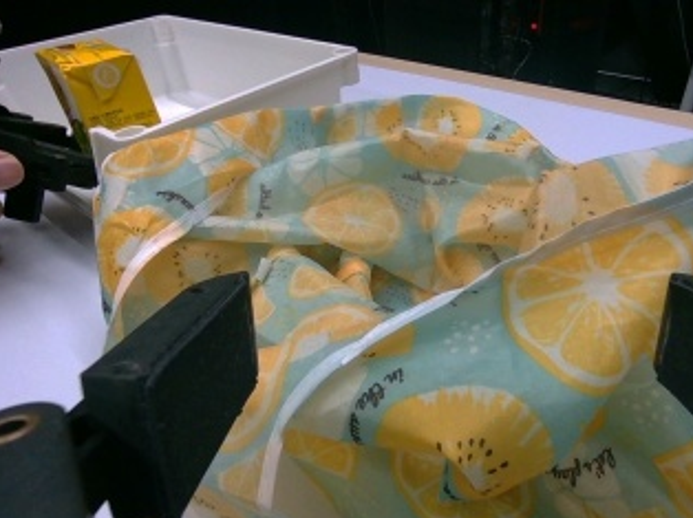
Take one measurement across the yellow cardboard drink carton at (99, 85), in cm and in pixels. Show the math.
Real size ≈ 5.1 cm
Opposite edges: (63, 100), (139, 70)
Size in pixels = sqrt((139 - 63)^2 + (100 - 70)^2) = 82 px
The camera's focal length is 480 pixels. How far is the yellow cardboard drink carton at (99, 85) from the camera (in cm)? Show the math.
Depth = focal length * real size / size in pixels = 480 * 5.1 / 82 = 29.9 cm
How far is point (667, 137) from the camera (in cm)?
40.4
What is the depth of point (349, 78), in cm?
37.0
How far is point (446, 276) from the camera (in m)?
0.246
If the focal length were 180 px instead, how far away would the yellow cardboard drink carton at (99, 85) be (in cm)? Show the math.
Depth = focal length * real size / size in pixels = 180 * 5.1 / 82 = 11.2 cm
